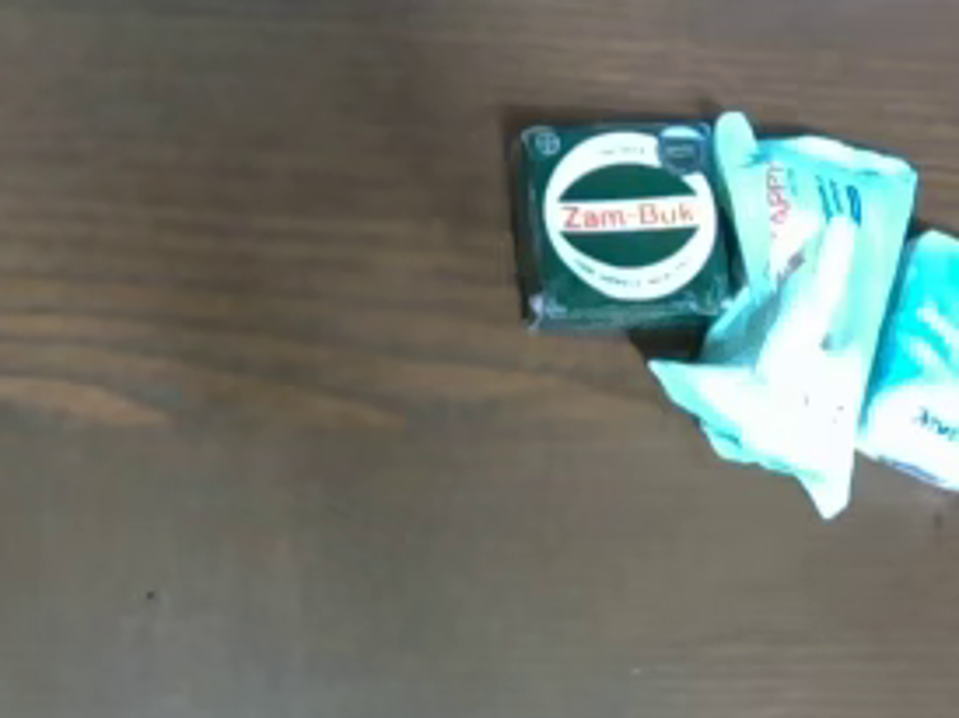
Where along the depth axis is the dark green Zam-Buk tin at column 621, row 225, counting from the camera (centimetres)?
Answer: 36.1 centimetres from the camera.
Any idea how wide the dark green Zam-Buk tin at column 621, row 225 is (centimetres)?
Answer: 6.5 centimetres or so.
